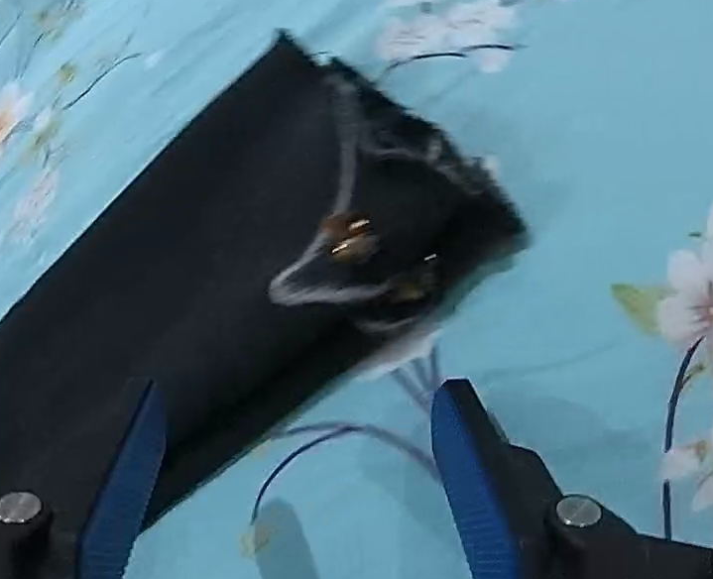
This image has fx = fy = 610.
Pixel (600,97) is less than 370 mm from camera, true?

yes

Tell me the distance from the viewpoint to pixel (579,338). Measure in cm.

about 12.4 cm

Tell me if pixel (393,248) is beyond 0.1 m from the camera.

yes

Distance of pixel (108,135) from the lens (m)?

about 0.296 m

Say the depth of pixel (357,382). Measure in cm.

about 14.7 cm

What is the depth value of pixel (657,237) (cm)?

about 12.5 cm

